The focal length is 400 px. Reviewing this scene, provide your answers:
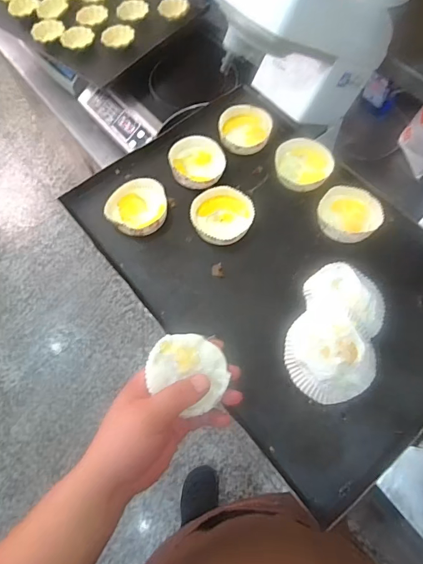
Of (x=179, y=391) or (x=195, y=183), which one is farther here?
(x=195, y=183)

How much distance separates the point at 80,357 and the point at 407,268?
138.7cm

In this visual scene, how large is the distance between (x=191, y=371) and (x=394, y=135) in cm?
94.1

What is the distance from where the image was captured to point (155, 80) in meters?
1.000

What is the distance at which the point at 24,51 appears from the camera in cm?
120.2

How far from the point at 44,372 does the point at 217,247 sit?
4.232 ft

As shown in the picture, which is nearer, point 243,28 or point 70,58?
point 243,28

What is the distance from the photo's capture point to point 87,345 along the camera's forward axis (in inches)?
65.60

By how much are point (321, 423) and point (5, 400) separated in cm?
145.3

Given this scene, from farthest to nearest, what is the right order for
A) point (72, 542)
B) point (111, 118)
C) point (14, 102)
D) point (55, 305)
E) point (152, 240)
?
1. point (14, 102)
2. point (55, 305)
3. point (111, 118)
4. point (152, 240)
5. point (72, 542)

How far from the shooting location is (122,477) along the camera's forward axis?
0.353m

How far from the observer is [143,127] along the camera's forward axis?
952 mm

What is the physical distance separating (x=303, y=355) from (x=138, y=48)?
872 mm

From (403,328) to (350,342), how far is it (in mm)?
111

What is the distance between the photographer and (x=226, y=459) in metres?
1.479

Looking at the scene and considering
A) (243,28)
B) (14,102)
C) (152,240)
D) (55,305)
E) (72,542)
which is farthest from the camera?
(14,102)

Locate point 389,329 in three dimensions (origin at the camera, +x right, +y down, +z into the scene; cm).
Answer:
(25.1, 6.5, 56.2)

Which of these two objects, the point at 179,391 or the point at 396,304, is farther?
the point at 396,304

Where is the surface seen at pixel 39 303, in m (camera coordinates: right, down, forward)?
(-0.738, 0.088, 1.749)

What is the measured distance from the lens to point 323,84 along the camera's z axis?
0.671 metres

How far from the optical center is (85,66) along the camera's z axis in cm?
99.9

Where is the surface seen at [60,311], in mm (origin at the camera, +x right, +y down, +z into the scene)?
(-642, 120, 1733)

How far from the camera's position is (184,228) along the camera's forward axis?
64.0 cm
